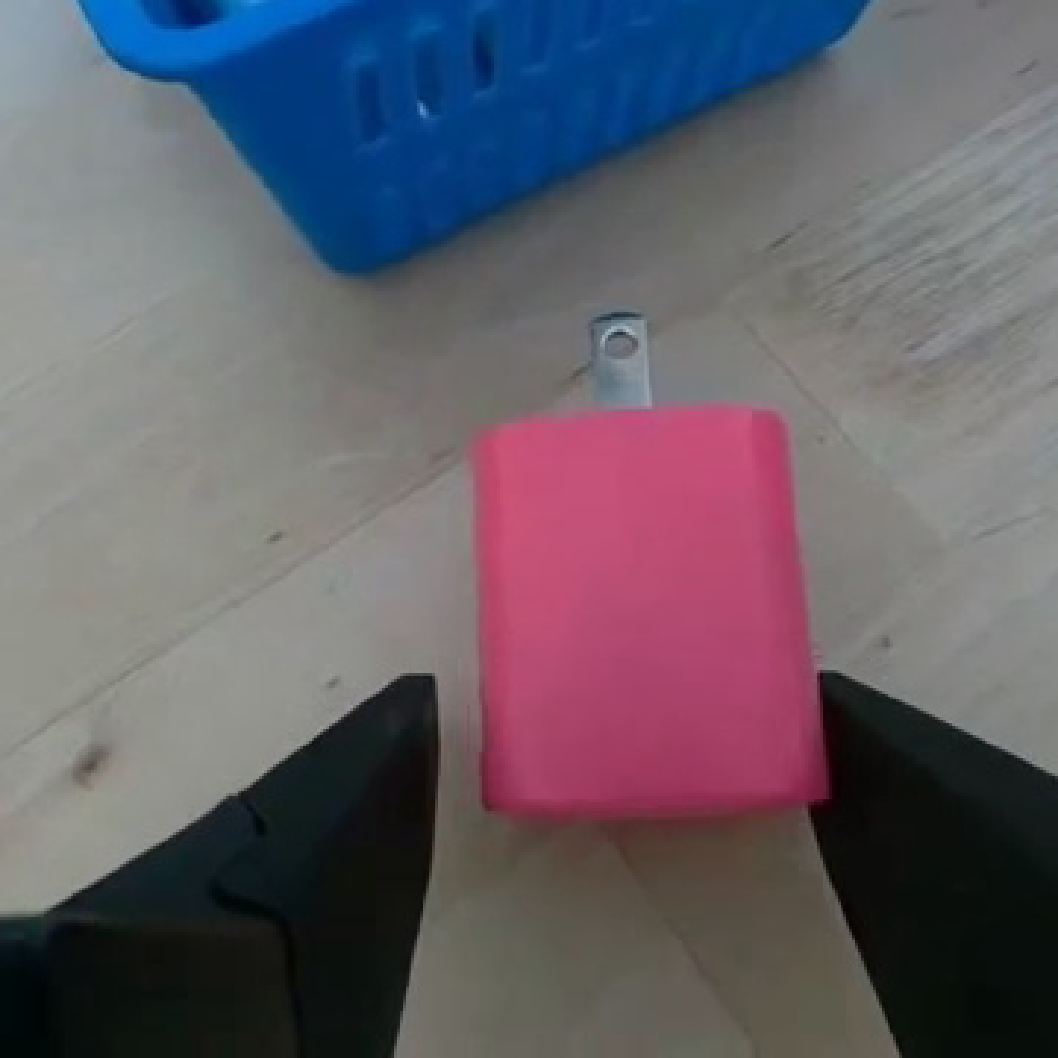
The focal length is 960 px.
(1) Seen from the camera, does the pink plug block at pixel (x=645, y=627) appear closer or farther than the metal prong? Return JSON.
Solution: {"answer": "closer"}
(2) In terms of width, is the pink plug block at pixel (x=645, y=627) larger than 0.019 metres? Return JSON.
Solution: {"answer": true}
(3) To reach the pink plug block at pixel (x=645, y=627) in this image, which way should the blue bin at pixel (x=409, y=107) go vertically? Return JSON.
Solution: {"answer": "down"}
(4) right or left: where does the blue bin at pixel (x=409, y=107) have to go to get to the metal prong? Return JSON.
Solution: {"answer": "right"}
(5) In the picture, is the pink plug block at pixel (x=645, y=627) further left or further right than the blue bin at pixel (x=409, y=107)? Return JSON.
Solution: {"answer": "right"}
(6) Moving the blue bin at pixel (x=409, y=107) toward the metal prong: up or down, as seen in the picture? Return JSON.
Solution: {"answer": "down"}
